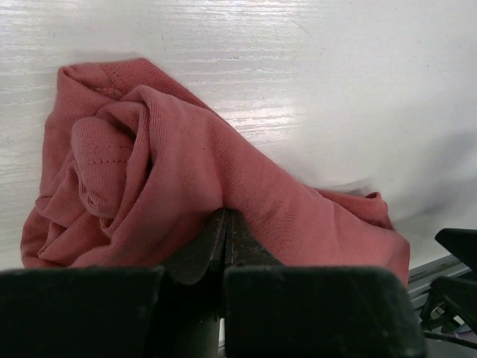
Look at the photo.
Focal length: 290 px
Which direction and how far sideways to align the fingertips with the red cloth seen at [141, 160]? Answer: left by 3.3 centimeters
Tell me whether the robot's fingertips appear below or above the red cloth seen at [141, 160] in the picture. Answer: below
